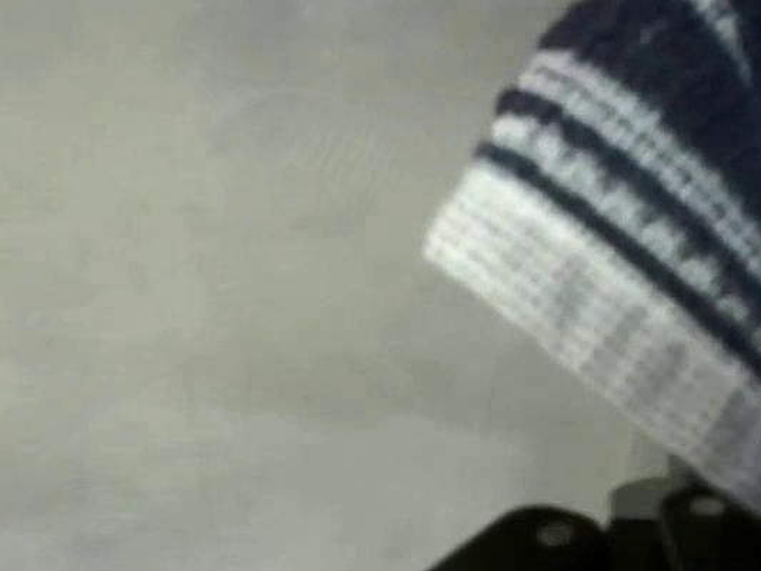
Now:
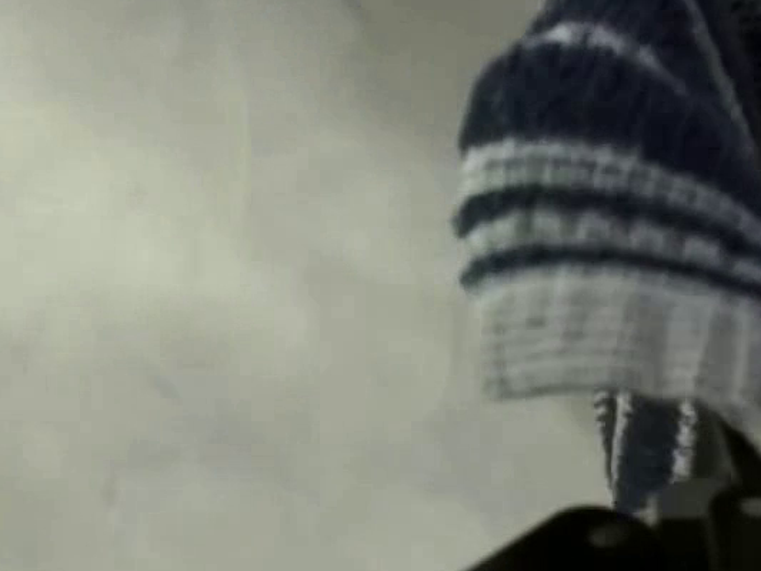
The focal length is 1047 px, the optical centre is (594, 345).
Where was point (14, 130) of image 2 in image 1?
[162, 491]
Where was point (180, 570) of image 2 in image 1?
out of view
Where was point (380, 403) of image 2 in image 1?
out of view
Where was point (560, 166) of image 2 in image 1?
moved
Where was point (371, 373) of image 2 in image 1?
out of view
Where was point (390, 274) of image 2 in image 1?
out of view
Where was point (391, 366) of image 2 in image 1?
out of view
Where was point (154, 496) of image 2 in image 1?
out of view
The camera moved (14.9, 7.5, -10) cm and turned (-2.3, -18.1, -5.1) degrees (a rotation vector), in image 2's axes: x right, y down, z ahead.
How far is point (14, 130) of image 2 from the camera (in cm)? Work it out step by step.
Match in image 1: (162, 491)
Lens distortion: small
Without the rotation = (162, 491) rotated by (2.3, 18.1, 5.1) degrees = (507, 417)
Shift in x = 507 - 14 = 493 px
Pixels from centre = 507 - 594 = -87 px
Depth = (focal length * move right - pixels from centre * move ahead) / shift = (1047 * 14.9 - (-87) * (-10)) / 493 = (15600.3 - 870) / 493 = 14730.3 / 493 = 29.9 cm
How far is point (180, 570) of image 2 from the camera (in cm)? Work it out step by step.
Match in image 1: out of view, so can't triangulate
Depth ≈ 35.3 cm
